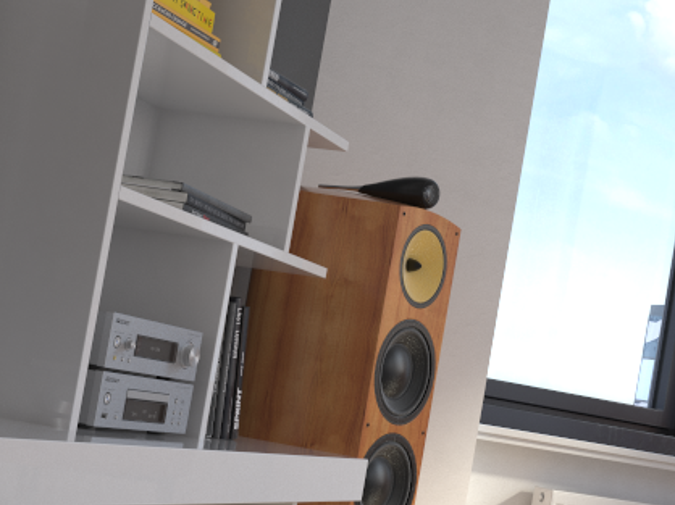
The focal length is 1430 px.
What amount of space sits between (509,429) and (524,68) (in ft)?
3.06

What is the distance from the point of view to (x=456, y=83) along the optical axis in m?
3.59

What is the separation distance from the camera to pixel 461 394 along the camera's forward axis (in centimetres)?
358

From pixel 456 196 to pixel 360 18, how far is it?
490 millimetres

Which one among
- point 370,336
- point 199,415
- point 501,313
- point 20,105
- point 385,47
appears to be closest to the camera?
point 20,105

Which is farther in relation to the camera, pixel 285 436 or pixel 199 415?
pixel 285 436

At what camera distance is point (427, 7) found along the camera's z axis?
3.57 m

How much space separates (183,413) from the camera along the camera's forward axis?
2.33 m

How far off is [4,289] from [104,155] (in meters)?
0.24

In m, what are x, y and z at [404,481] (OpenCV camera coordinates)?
(0.14, 0.48, 2.97)

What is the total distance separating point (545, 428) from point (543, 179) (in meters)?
0.74

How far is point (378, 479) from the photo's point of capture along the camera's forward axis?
9.51ft

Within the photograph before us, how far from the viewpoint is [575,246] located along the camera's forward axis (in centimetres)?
427

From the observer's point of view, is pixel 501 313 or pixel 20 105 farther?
pixel 501 313

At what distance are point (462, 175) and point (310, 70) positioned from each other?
478mm

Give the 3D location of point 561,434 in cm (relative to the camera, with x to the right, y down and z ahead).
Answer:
(65, 53, 409)

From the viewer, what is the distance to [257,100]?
249 centimetres

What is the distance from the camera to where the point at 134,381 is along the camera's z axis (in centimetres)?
218

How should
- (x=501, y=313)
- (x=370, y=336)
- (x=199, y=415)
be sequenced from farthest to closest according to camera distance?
(x=501, y=313), (x=370, y=336), (x=199, y=415)

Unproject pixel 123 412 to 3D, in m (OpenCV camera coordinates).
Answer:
(-0.32, 0.24, 2.15)

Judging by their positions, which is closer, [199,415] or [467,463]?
[199,415]

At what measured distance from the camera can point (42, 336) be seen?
2.05 meters

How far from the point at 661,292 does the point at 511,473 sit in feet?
3.04
